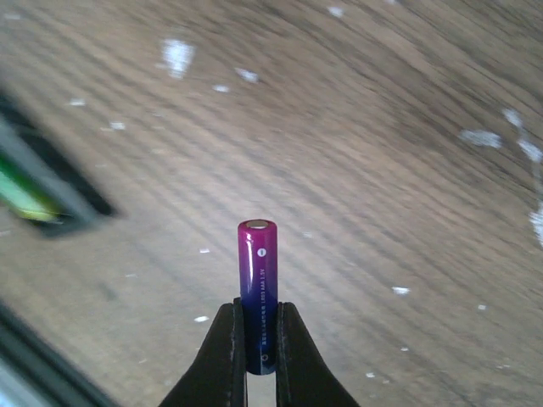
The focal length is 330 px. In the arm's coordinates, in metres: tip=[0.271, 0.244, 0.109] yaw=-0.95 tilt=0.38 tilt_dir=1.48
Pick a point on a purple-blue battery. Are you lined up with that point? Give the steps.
Purple-blue battery: pixel (257, 233)
Where the gripper would land: (275, 322)
Gap right in the picture ≈ -0.001 m
Gap up in the picture ≈ 0.029 m
Picture right, in the arm's axes = (cos(yaw), sin(yaw)) = (cos(-0.95), sin(-0.95)) = (0.582, -0.813)
Picture up, in the arm's axes = (-sin(yaw), cos(yaw)) = (0.813, 0.582)
Move = gap right × picture right + gap up × picture up = -0.001 × (0.582, -0.813) + 0.029 × (0.813, 0.582) = (0.023, 0.018) m
Goal = tip + move = (0.271, 0.244) + (0.023, 0.018) = (0.294, 0.262) m
Length of the move = √(0.023² + 0.018²) = 0.029 m
Lined up (within 0.02 m)? 0.029 ≥ 0.02, so no
